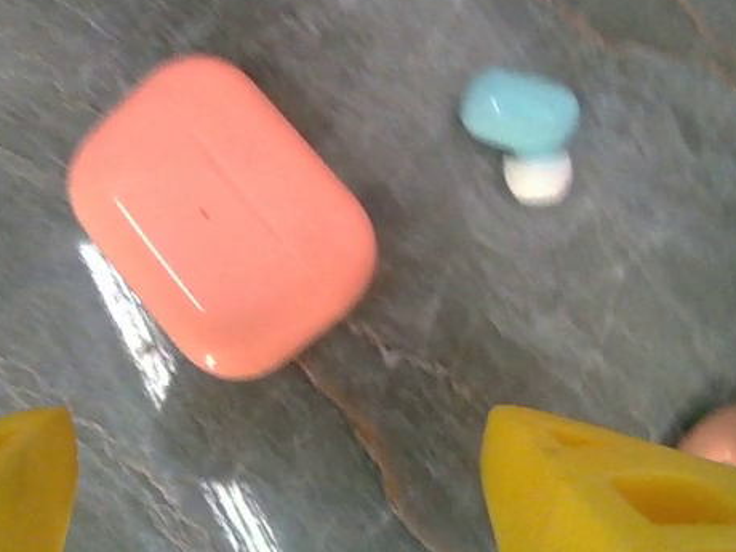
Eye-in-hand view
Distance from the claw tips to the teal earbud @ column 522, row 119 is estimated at 70 millimetres.
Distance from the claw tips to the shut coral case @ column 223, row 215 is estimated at 41 millimetres.
